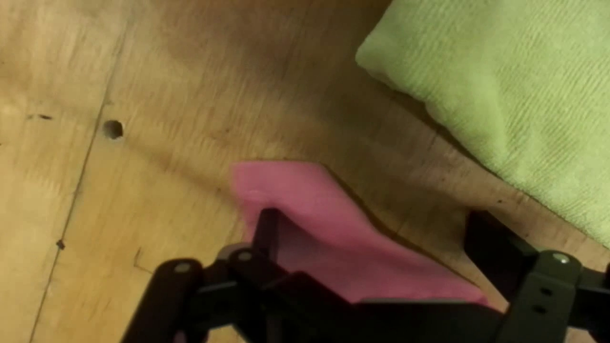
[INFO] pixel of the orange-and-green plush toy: orange-and-green plush toy not visible
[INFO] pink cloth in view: yes
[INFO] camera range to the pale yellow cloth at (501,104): 12.7 centimetres
